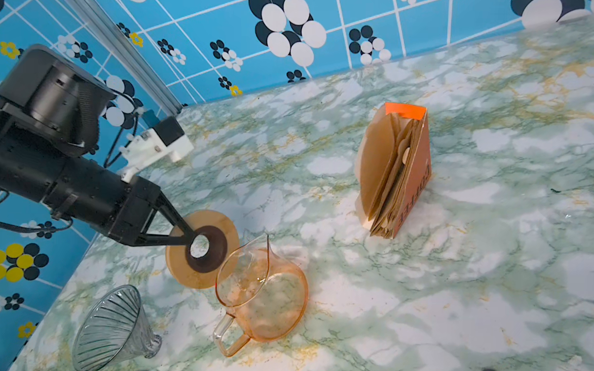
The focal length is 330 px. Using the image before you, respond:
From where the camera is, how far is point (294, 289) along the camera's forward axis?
1.435 feet

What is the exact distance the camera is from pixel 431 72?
575mm

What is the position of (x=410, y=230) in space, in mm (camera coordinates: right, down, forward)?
(147, 55, 412)

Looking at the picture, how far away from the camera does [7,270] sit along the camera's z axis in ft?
2.292

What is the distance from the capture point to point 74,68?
0.312 metres

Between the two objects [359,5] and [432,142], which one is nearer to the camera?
[432,142]

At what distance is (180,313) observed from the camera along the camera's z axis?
0.510 metres

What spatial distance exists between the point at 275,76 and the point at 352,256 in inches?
21.34

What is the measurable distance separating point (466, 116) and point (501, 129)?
56 mm

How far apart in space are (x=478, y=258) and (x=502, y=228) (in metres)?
0.044

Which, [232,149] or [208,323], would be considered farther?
[232,149]

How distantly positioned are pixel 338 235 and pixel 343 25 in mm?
431

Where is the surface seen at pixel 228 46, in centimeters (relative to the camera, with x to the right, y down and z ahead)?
(-16.2, -31.5, 81.4)

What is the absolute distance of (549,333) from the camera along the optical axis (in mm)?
283

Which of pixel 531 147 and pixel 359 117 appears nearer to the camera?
pixel 531 147

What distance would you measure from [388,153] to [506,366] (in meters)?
0.232

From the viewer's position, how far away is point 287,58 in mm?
779

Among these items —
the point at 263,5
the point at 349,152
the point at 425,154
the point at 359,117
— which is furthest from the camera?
the point at 263,5

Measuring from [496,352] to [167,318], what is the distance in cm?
45.3

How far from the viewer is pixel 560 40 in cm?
48.2

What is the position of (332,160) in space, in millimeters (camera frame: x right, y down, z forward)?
(63, -38, 556)

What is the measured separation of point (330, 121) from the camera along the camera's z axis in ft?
2.050

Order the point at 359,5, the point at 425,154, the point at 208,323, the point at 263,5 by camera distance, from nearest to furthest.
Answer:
1. the point at 425,154
2. the point at 208,323
3. the point at 359,5
4. the point at 263,5
